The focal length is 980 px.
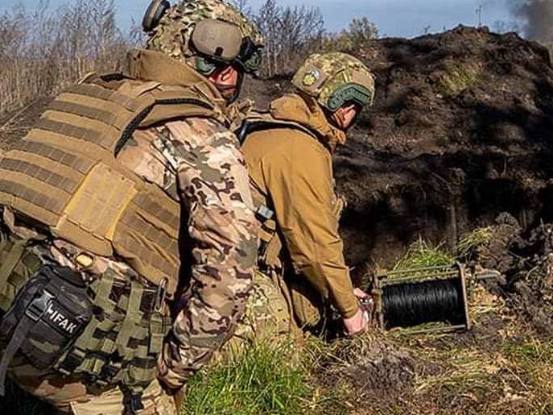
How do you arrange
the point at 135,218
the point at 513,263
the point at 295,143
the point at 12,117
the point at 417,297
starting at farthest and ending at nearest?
the point at 12,117, the point at 513,263, the point at 417,297, the point at 295,143, the point at 135,218

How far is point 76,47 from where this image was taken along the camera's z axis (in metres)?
12.1

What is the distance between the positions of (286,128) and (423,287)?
1.42 metres

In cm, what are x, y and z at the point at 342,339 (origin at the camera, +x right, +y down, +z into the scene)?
(35, 70, 515)

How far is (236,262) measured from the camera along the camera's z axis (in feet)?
12.4

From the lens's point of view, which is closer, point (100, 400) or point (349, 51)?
point (100, 400)

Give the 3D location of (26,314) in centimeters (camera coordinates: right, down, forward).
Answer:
(-85, 37, 342)

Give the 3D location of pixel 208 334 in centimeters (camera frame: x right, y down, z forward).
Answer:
(-27, 49, 384)

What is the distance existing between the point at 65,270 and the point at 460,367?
2.42m

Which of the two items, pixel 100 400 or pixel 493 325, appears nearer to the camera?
pixel 100 400

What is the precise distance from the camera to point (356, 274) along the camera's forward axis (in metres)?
7.87

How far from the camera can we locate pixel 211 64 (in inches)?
160

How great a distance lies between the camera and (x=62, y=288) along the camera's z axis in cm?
349

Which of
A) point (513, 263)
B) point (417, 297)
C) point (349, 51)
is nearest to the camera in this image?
point (417, 297)

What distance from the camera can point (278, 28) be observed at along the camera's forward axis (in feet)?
46.0

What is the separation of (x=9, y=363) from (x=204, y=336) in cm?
73

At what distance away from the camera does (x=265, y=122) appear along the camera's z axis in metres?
4.67

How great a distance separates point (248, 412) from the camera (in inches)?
180

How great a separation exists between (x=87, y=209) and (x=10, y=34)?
8894 mm

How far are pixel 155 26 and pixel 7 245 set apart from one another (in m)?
1.13

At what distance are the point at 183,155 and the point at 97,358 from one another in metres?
0.82

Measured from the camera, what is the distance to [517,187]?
9.31 m

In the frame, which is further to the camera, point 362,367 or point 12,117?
point 12,117
